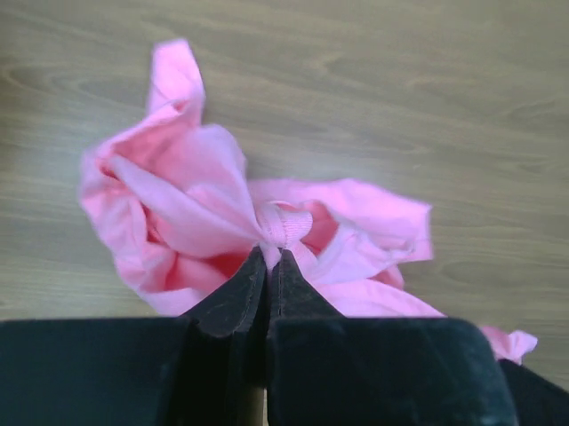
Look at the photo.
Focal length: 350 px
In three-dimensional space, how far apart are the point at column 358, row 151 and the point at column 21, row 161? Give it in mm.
346
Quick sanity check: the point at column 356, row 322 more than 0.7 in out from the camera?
Yep.
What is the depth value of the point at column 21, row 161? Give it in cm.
32.6
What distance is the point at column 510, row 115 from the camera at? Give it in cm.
45.7
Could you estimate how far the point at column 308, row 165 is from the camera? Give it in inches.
15.5
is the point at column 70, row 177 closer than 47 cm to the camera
Yep.
